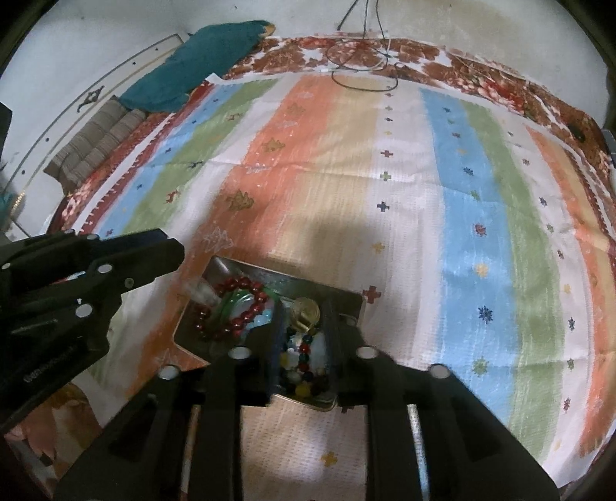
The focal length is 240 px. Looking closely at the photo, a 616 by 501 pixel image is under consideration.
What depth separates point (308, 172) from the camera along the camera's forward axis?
32.9 centimetres

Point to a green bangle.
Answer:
(230,300)

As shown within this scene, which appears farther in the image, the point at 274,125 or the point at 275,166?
the point at 274,125

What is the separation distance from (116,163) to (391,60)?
0.871 meters

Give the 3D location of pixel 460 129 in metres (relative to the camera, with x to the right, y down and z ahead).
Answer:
(0.311, -0.250, 0.359)

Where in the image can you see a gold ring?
(304, 310)

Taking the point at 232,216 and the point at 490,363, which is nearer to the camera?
the point at 490,363

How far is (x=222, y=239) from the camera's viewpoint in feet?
0.919

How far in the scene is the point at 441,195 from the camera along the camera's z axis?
0.280m

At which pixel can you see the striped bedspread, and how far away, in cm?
(454, 200), 27.4 cm

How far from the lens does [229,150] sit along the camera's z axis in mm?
377

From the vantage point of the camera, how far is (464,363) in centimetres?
17.9

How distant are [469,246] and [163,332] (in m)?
0.378

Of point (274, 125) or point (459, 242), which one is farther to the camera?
point (274, 125)

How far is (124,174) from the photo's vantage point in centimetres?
42.1

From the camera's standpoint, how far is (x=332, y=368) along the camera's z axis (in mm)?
74

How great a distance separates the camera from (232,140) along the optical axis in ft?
1.295

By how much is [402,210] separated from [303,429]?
10.53 inches

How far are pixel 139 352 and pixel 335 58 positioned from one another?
863 mm

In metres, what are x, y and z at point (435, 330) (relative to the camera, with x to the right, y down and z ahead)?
(0.127, 0.078, 0.202)
